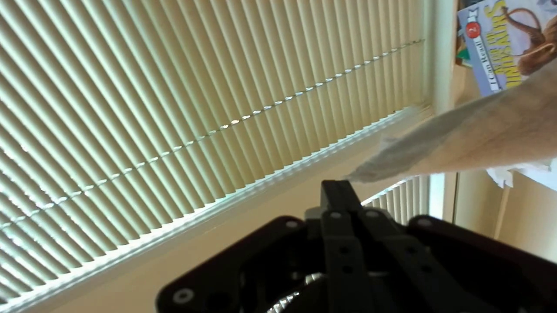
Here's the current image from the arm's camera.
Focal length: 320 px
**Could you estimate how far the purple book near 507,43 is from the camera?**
44.2 cm.

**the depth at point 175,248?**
56.0 cm.

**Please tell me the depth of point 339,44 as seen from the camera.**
50.8 cm.

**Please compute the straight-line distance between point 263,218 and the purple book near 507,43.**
47.0 cm.

